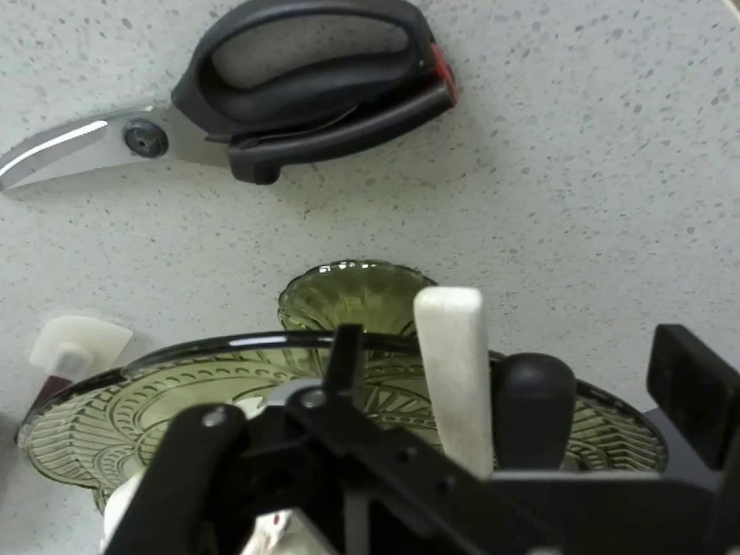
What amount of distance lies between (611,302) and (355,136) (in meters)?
0.213

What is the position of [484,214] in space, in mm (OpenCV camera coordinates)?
(62, -34, 301)

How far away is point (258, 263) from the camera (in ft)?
1.111

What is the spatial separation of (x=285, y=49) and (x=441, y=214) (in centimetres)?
11.7

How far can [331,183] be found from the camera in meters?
0.288

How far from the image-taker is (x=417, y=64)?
8.35 inches

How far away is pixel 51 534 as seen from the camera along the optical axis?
0.544 m

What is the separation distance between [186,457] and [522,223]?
0.799ft

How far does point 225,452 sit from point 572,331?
0.324m

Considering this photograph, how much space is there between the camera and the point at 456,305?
0.500 ft

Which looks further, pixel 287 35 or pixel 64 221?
pixel 64 221

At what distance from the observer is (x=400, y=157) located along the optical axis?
0.897 feet

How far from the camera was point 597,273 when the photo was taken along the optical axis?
13.13 inches

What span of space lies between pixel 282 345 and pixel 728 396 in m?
0.123

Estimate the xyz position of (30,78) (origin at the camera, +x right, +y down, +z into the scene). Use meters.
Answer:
(-0.146, -0.086, 0.251)

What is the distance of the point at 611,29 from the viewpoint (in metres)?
0.220

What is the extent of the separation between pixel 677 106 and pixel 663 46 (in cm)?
3.3

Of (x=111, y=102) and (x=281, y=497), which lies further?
(x=111, y=102)

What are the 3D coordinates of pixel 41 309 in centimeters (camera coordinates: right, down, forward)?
(-21.6, 2.1, 38.4)

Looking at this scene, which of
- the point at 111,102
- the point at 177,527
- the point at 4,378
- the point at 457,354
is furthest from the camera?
the point at 4,378

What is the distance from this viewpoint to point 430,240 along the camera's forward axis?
31.7 centimetres

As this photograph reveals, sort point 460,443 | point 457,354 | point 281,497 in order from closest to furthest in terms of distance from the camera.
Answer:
1. point 281,497
2. point 457,354
3. point 460,443

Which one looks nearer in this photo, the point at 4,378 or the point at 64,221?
the point at 64,221
